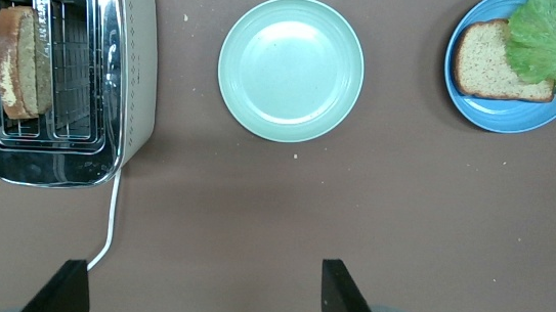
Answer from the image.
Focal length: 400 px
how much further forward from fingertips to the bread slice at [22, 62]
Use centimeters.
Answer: 19.6 cm
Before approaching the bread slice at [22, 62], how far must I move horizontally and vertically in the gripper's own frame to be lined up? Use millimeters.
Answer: left: 177 mm / up: 94 mm
